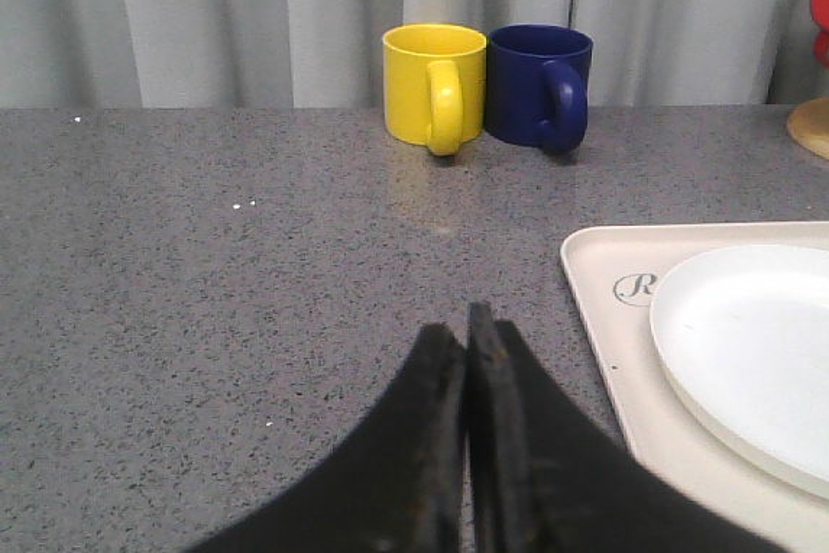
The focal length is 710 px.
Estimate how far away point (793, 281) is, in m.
0.431
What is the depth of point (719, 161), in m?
0.590
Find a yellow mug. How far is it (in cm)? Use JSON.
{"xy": [431, 60], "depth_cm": 55.8}
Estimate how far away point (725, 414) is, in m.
0.344
